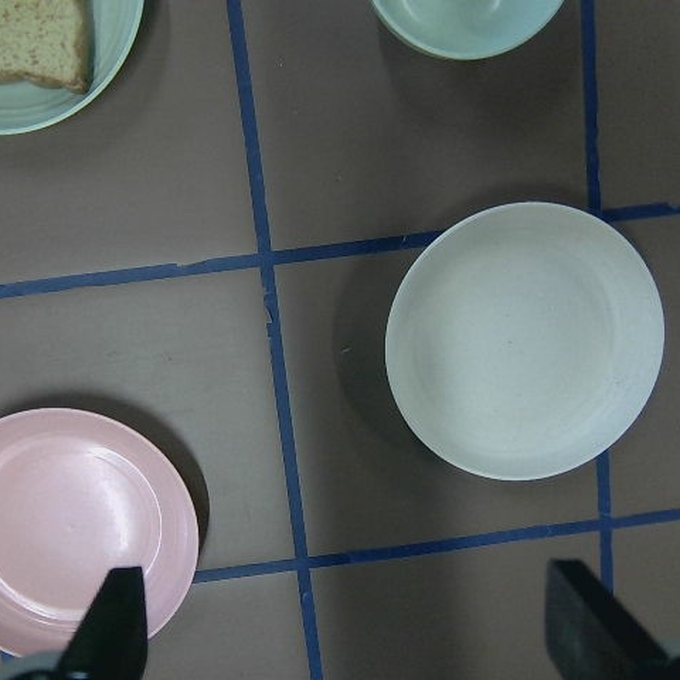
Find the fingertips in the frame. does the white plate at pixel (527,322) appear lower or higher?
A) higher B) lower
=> A) higher
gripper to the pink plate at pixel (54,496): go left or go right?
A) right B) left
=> B) left
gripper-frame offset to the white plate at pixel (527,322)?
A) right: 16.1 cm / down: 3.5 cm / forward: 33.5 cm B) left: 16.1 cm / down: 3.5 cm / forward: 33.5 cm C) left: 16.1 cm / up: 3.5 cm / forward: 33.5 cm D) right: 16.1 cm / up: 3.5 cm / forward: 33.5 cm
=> D) right: 16.1 cm / up: 3.5 cm / forward: 33.5 cm
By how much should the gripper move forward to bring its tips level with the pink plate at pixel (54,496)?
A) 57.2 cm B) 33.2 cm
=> B) 33.2 cm
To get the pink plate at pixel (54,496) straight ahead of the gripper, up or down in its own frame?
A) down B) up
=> A) down
